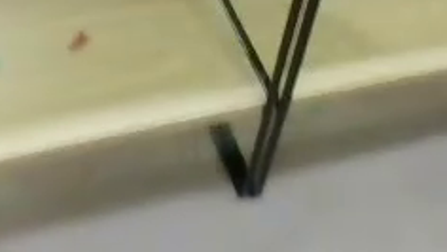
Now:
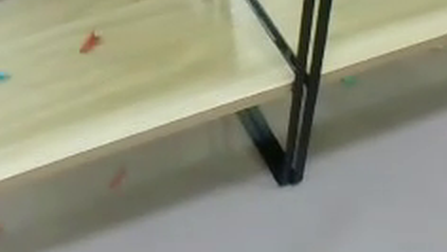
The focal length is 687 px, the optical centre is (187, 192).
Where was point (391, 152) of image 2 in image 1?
[348, 177]
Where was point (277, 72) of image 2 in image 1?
[251, 92]
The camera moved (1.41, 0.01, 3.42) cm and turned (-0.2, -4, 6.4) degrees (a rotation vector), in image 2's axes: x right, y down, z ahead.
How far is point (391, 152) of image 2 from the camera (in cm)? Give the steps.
In image 1: (348, 177)
Lens distortion: too large to triangulate
Depth ≈ 69.9 cm
